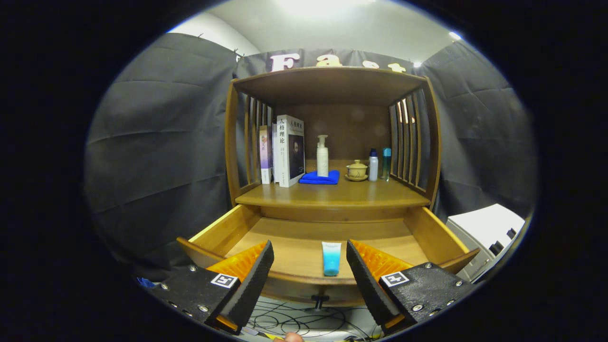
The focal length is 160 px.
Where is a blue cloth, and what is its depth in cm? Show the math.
Location: (309, 178)
Opposite edges: (301, 177), (338, 177)
Size in the image = 338 - 301 = 37 px
Actual size ≈ 13.5 cm
Distance = focal length * actual size / size in the image = 160 * 13.5 / 37 = 58.4 cm
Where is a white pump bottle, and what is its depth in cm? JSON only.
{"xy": [321, 150], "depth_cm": 57.8}
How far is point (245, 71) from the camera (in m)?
0.937
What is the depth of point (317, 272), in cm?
26.2
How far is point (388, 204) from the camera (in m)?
0.328
